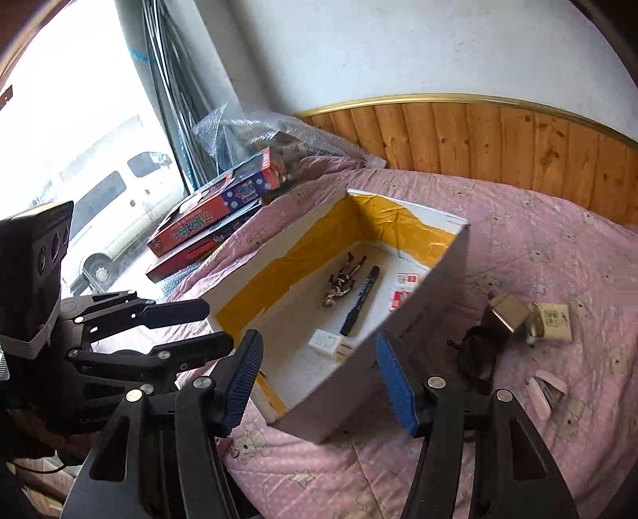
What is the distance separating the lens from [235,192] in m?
0.623

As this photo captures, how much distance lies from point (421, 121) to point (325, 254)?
1.536ft

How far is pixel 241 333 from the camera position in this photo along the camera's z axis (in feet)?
1.249

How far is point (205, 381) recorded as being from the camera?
7.4cm

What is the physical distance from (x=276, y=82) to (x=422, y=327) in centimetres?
96.3

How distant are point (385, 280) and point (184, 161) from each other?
99.1 cm

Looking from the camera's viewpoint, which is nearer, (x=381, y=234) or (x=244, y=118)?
(x=381, y=234)

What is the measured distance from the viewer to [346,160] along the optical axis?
0.750 m

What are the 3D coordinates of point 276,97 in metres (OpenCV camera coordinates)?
(-0.171, -0.693, 0.795)

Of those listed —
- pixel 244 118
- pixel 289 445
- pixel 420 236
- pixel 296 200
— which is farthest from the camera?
pixel 244 118

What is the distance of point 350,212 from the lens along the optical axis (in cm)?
42.9

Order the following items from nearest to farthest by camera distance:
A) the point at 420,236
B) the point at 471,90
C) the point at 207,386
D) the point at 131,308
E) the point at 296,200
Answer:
the point at 207,386
the point at 131,308
the point at 420,236
the point at 471,90
the point at 296,200

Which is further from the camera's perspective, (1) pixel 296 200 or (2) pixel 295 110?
(2) pixel 295 110

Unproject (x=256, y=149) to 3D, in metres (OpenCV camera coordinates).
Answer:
(-0.234, -0.455, 0.822)

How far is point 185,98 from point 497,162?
1196 mm

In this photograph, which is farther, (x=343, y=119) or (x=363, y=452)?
(x=343, y=119)

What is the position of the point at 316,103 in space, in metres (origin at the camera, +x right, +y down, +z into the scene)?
(-0.011, -0.582, 0.717)

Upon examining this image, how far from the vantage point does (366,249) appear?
1.506 ft

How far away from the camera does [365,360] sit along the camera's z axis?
0.204 meters

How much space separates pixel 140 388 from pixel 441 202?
0.596 metres

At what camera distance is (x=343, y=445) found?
0.228 m

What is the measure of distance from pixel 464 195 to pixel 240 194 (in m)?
0.580

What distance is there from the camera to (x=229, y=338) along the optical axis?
0.140 metres
